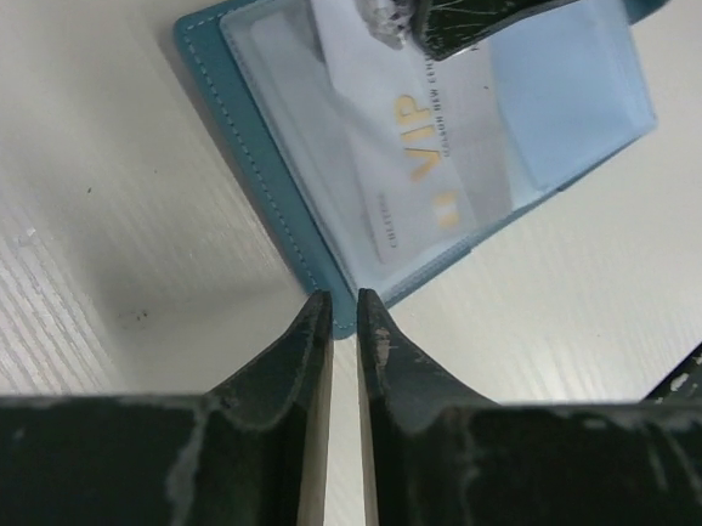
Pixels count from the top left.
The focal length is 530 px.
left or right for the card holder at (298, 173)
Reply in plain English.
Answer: From the hand's current position, the card holder at (298, 173) is to the left.
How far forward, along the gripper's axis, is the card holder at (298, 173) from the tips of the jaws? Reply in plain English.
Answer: Moving straight along its axis, the tool tip reaches the level of the card holder at (298, 173) after 30 mm.
